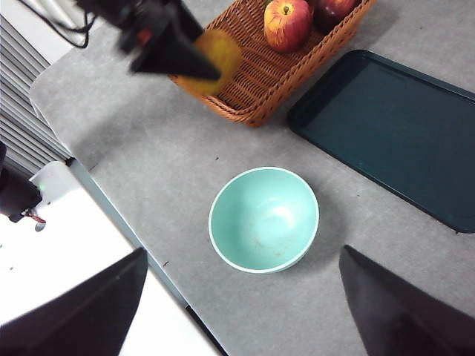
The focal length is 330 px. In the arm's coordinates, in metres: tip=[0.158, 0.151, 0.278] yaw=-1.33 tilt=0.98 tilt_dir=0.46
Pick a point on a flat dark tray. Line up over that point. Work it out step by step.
Flat dark tray: pixel (392, 133)
Where the gripper would land: (323, 344)
Gap right in the image ~ 0.114 m
Gap up in the image ~ 0.228 m
Image right, in the arm's axes = (cos(yaw), sin(yaw)) = (cos(-1.33), sin(-1.33)) = (0.238, -0.971)
Image up, in the arm's axes = (-sin(yaw), cos(yaw)) = (0.971, 0.238)
Move = gap right * image right + gap up * image up = 0.114 * (0.238, -0.971) + 0.228 * (0.971, 0.238) = (0.249, -0.056) m
Target = tip + move = (0.158, 0.151) + (0.249, -0.056) = (0.407, 0.095) m
Distance to move = sqrt(0.249**2 + (-0.056)**2) = 0.255 m
Already lined up (within 0.02 m)? 0.255 >= 0.02, so no
